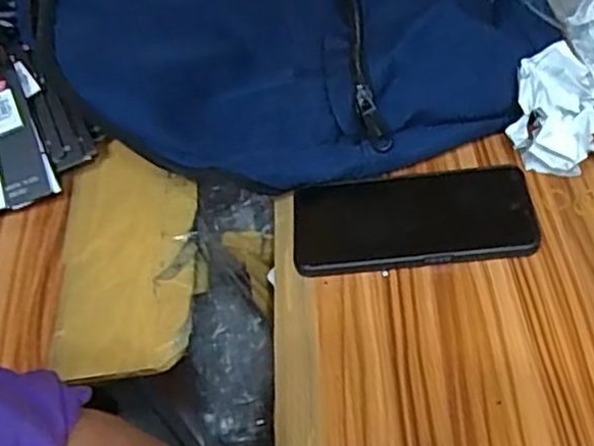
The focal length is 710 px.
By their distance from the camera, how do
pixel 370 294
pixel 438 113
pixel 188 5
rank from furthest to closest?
pixel 188 5 > pixel 438 113 > pixel 370 294

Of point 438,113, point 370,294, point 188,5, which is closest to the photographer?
point 370,294

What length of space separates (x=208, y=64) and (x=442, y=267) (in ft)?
0.837

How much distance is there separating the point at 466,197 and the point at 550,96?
0.097 m

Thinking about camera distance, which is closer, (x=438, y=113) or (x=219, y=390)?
(x=438, y=113)

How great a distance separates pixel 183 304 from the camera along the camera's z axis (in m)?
0.498

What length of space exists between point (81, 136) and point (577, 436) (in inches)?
16.80

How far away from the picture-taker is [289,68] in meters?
0.593

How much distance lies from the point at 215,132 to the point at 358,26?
0.152m

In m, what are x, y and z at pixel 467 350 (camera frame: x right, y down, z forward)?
(0.109, 0.081, 0.443)

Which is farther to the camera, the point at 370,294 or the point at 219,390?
the point at 219,390

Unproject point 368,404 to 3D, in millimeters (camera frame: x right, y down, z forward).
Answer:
(45, 110, 432)

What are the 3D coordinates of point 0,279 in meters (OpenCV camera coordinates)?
(-0.217, 0.041, 0.551)

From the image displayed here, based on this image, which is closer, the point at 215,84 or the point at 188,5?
the point at 215,84

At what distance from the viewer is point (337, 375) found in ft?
1.475

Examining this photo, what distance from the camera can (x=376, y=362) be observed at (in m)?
0.448

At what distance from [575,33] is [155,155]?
0.341 m

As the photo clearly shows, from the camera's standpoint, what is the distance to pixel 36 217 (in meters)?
0.575

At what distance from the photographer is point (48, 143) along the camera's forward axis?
1.907 ft

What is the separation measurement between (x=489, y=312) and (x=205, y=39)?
32.7 cm

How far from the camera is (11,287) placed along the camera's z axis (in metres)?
0.544

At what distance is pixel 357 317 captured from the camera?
1.548ft

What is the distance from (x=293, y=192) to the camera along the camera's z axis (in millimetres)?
538
